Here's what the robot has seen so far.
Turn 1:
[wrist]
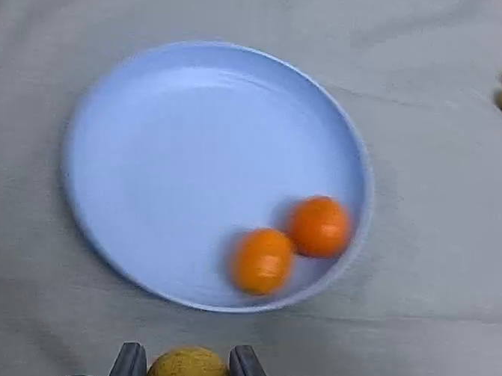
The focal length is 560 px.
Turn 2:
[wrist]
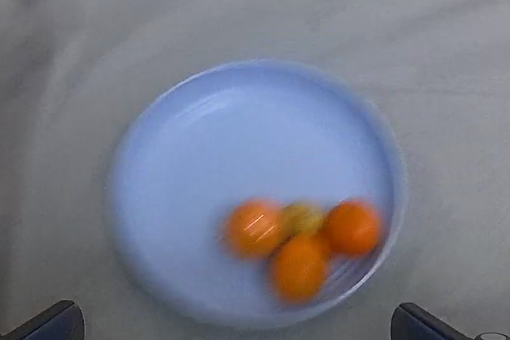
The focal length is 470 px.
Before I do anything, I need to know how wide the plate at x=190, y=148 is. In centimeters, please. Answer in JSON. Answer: {"estimate_cm": 19.8}
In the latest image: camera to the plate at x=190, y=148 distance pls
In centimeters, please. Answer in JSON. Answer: {"estimate_cm": 34.4}
